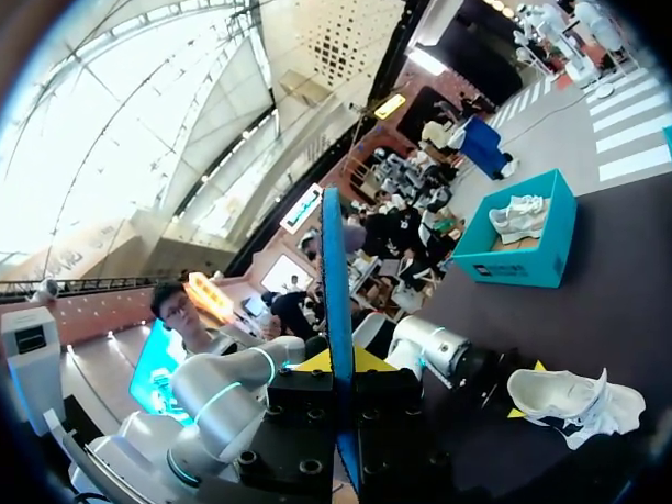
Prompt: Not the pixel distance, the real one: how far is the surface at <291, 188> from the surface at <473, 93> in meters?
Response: 6.7

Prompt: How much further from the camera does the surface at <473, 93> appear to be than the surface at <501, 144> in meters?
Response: 1.5

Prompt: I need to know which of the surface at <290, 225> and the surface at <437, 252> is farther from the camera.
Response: surface at <290, 225>

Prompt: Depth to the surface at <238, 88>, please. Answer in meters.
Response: 4.1

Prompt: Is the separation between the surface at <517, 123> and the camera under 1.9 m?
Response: no

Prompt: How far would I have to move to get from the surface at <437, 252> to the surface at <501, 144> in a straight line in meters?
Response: 3.2

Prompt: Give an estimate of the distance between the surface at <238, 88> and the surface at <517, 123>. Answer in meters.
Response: 6.0

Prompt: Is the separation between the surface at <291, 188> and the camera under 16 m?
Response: yes

